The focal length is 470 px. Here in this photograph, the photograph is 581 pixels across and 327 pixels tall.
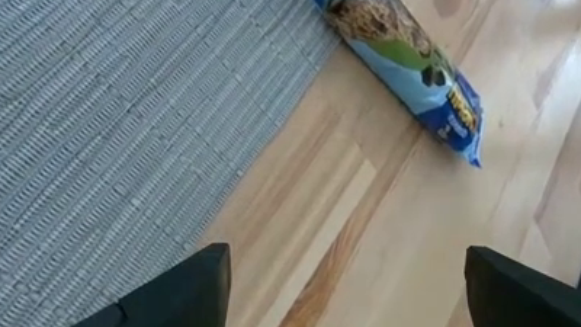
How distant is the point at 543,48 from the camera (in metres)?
0.319

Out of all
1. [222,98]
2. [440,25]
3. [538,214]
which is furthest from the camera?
[538,214]

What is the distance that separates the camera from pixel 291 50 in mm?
181

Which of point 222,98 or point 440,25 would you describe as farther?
point 440,25

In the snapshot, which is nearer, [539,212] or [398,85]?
[398,85]

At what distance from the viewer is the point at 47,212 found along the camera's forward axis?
126 mm

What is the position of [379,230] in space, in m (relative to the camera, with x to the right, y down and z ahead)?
(0.040, 0.030, 0.208)

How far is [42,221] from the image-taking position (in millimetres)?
125

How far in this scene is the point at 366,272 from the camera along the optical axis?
0.202m

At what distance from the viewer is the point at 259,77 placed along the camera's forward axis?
171 millimetres

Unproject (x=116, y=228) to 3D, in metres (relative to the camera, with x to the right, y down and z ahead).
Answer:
(-0.050, 0.019, 0.137)

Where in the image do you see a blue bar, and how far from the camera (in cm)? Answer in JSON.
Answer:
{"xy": [401, 47], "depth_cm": 19.2}

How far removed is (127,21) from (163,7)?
13 mm

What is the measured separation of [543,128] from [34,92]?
307mm

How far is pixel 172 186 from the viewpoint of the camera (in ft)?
0.487

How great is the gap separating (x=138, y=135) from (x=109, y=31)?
0.030 metres

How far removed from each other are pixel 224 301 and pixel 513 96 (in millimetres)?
255

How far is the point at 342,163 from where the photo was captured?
195 millimetres
